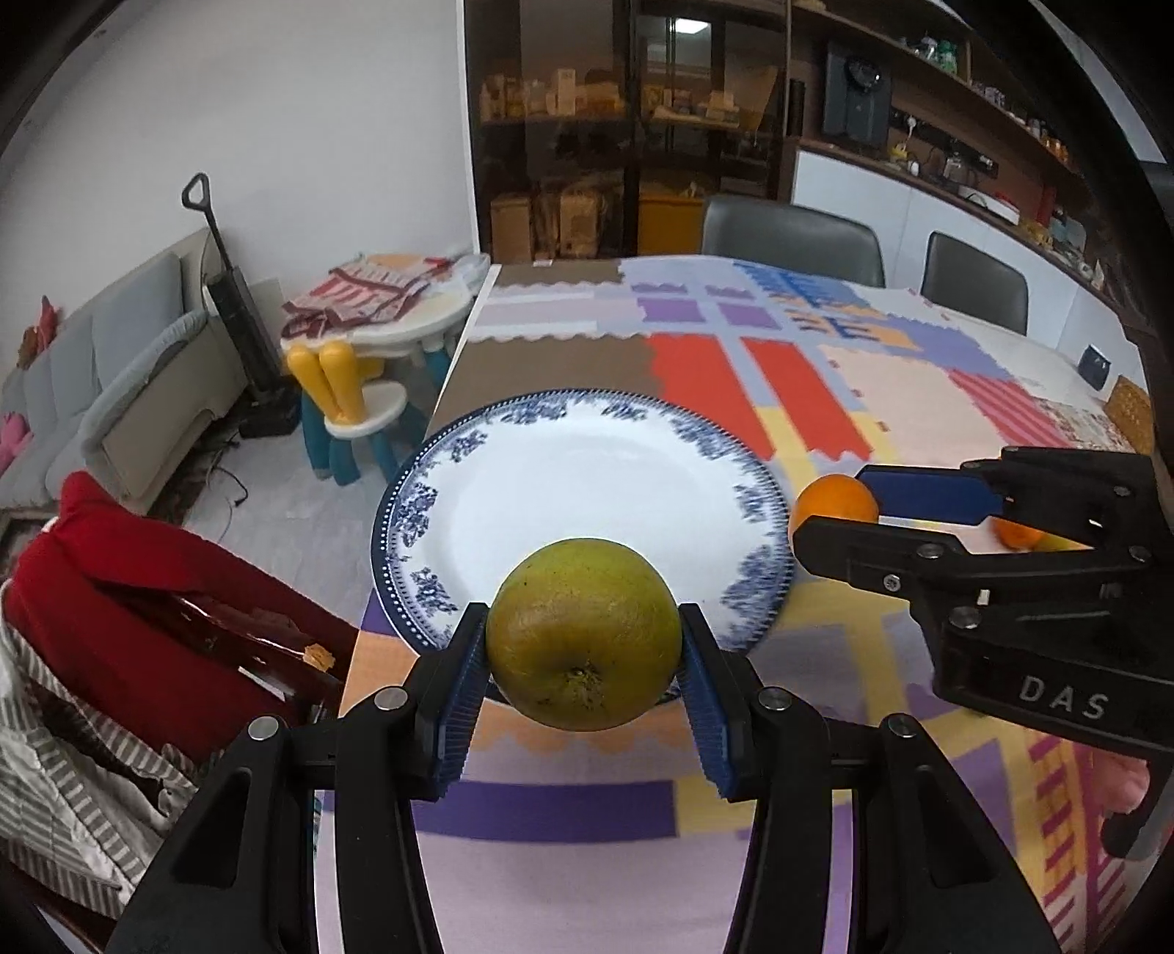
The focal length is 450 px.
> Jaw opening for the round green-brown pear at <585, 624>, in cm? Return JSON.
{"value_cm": 4.6}
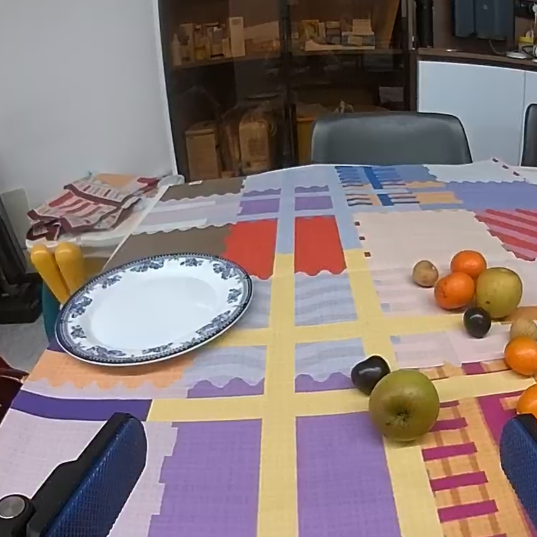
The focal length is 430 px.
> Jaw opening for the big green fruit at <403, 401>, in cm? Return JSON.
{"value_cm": 4.6}
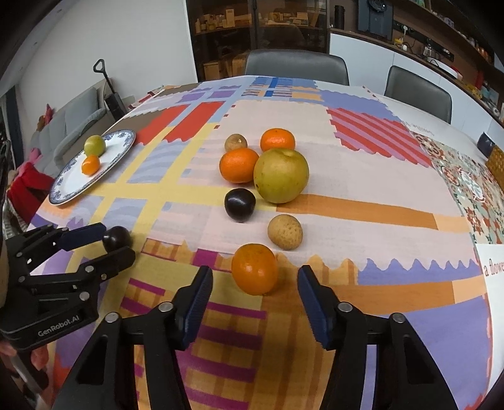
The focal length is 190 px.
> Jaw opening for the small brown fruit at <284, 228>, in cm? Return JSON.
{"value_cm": 2.7}
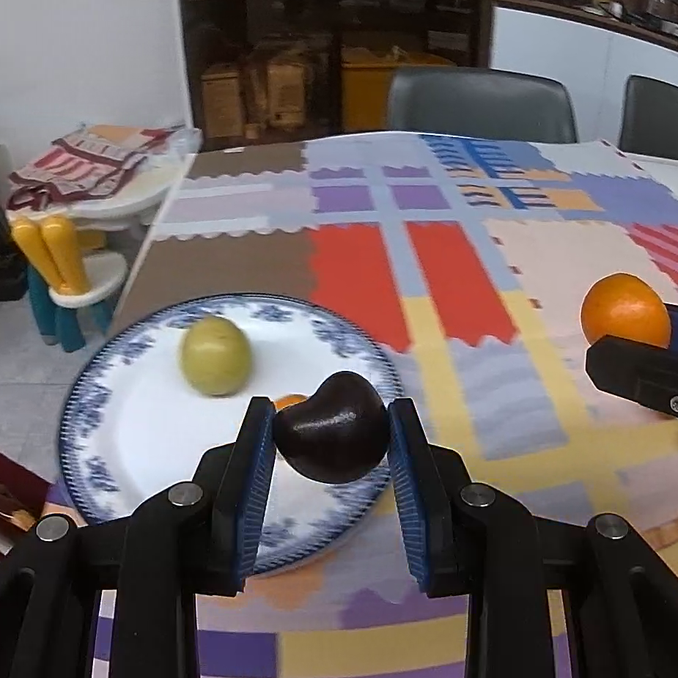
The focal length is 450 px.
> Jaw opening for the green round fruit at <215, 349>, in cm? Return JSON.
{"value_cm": 4.4}
